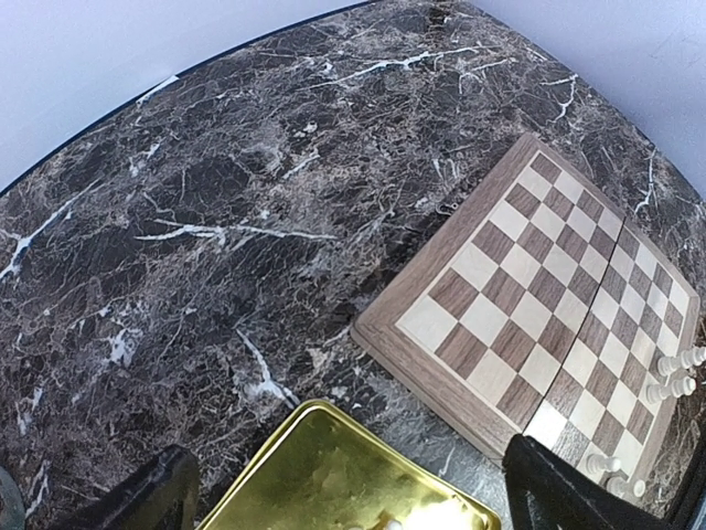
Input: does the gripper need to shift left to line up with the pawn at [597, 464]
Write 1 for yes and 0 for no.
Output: 0
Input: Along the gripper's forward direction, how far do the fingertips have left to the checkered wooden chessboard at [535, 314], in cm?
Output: 16.7 centimetres
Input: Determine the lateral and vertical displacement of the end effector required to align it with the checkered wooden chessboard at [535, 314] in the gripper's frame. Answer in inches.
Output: 5.7 inches to the right, 2.2 inches down
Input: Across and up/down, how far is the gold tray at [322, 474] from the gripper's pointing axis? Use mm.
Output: 17 millimetres to the left, 132 millimetres down
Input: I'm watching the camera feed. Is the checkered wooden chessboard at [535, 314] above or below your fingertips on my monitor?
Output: above
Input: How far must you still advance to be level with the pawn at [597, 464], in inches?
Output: 2.8 inches
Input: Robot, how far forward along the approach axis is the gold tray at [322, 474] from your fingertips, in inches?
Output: 3.5 inches
